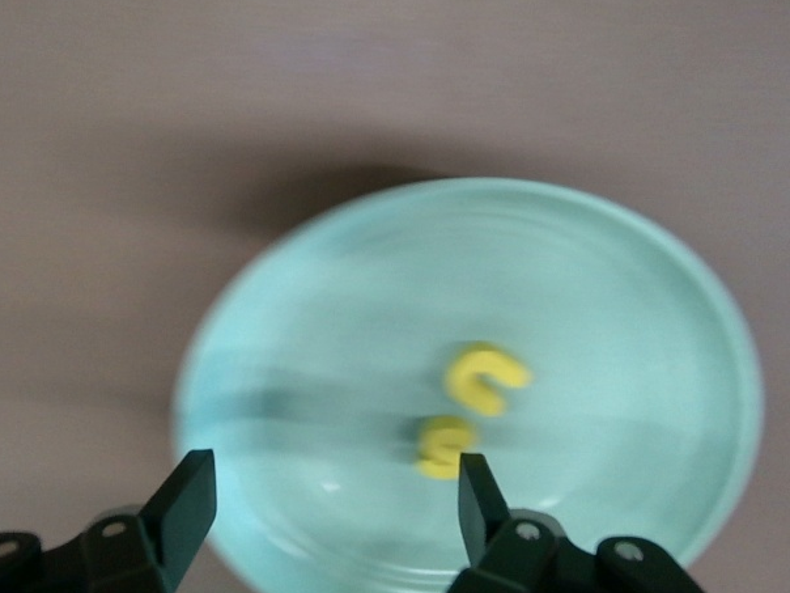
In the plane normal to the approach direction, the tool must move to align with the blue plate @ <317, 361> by 1 cm to the left and 3 cm up.
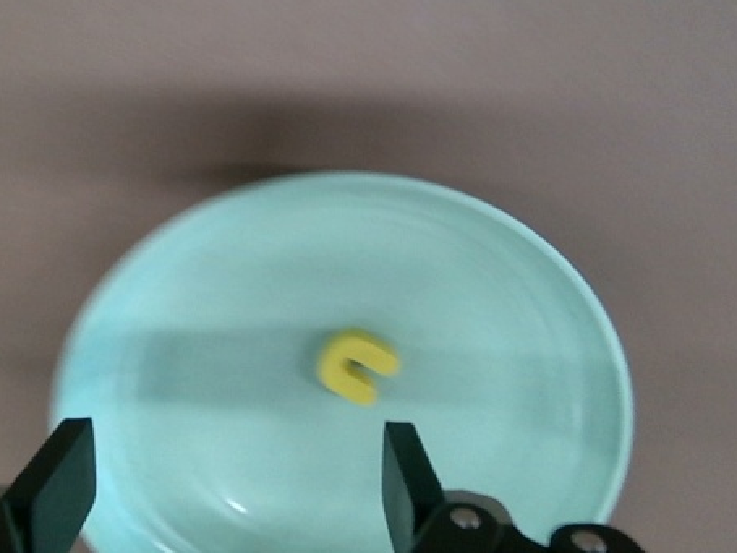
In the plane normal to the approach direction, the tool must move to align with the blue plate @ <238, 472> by 1 cm to the left and 5 cm down.
